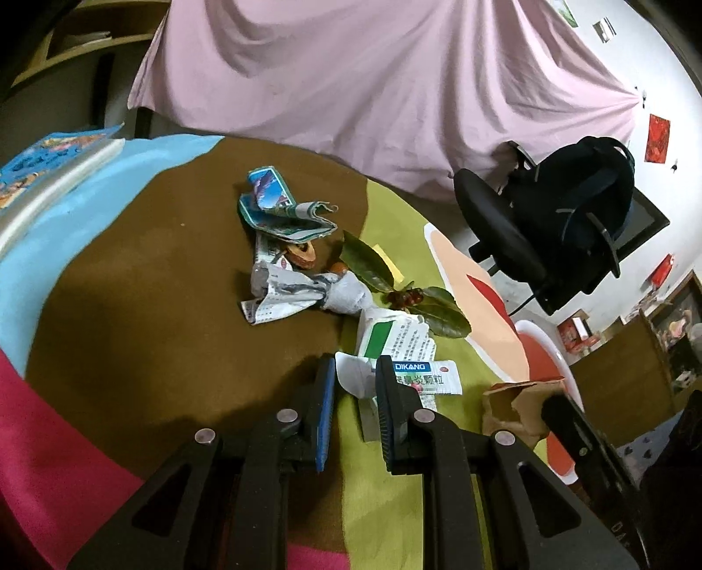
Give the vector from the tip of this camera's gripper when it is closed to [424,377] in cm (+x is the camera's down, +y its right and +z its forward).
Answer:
(0.7, 3.8, 0.1)

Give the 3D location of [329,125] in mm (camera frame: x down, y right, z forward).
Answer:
(-578, -79, 781)

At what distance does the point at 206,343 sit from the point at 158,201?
0.10 meters

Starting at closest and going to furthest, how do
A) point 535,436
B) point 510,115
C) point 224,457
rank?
point 224,457, point 535,436, point 510,115

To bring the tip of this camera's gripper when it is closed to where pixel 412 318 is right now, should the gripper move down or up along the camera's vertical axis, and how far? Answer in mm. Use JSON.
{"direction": "up", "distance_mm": 23}

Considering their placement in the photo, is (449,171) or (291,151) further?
(449,171)

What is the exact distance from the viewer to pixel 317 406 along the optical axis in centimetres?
8.3

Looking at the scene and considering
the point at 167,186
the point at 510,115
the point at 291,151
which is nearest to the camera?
the point at 167,186

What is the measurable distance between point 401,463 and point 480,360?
0.15 m

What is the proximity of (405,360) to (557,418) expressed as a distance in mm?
95

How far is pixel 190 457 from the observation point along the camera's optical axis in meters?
0.06

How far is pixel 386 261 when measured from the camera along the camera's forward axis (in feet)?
0.57

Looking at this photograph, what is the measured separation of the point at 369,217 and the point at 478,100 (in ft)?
2.90

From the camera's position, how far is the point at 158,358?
0.08m

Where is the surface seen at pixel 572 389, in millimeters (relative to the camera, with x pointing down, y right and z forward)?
(178, 418, 362)

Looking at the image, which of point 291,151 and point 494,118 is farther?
point 494,118

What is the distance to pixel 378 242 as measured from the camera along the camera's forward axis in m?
0.20

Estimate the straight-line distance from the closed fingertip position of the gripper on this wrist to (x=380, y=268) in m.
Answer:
0.07

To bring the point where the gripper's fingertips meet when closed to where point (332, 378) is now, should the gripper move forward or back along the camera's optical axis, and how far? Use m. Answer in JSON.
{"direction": "back", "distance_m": 0.030}

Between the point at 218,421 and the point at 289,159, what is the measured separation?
0.718ft

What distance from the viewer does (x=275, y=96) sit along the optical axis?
665 mm

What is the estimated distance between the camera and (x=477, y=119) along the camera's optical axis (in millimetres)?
729

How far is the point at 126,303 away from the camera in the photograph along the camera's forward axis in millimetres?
85

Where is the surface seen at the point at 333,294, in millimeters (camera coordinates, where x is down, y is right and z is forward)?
(-1, -9, 133)

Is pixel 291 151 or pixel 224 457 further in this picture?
pixel 291 151

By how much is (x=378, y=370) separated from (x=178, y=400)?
0.08m

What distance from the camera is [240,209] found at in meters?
0.15
